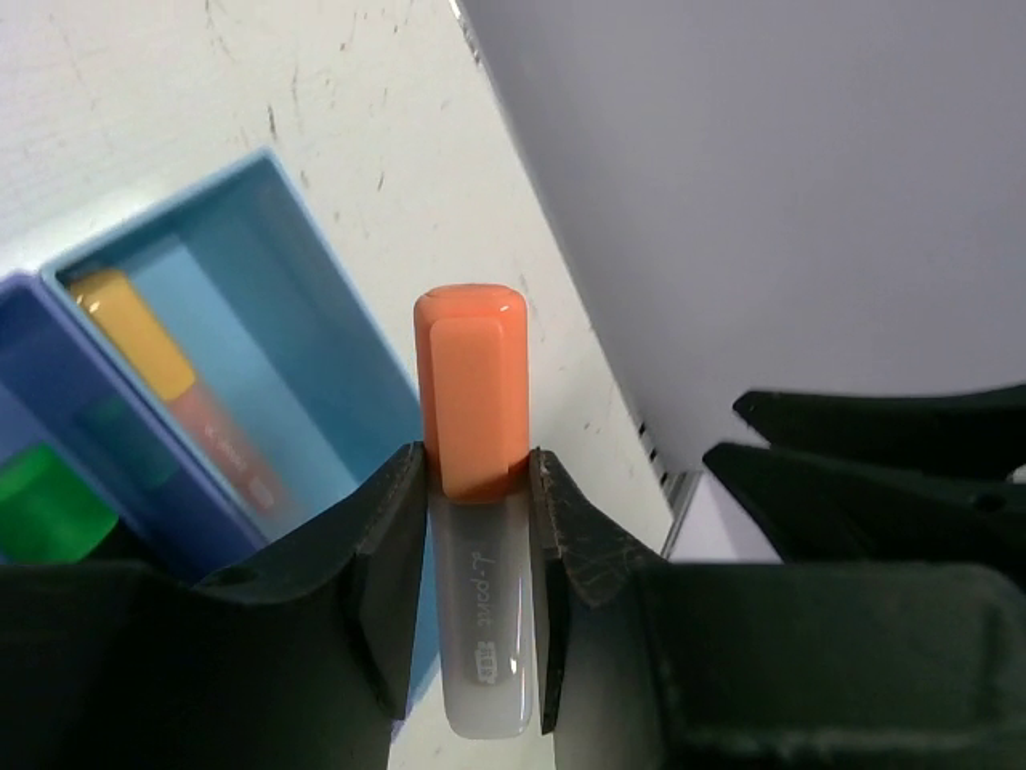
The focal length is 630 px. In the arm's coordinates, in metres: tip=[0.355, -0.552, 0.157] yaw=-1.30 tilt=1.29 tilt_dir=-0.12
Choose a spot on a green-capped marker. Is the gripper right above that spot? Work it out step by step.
Green-capped marker: at (55, 520)
Where the gripper would land: (219, 479)
Offset right in the image ≈ -0.049 m
Offset up in the image ≈ -0.015 m
Image right, in the arm's axes = (cos(yaw), sin(yaw)) = (cos(-1.30), sin(-1.30)) = (0.267, -0.964)
Image up, in the arm's axes = (-sin(yaw), cos(yaw)) = (0.964, 0.267)
Move = offset right · image right + offset up · image up = -0.049 · (0.267, -0.964) + (-0.015) · (0.964, 0.267) = (-0.028, 0.043) m
Target = tip + move = (0.355, -0.552) + (-0.028, 0.043) = (0.327, -0.509) m
Distance to move = √((-0.028)² + 0.043²) = 0.051 m
Lined up (within 0.02 m)? 0.051 ≥ 0.02, so no
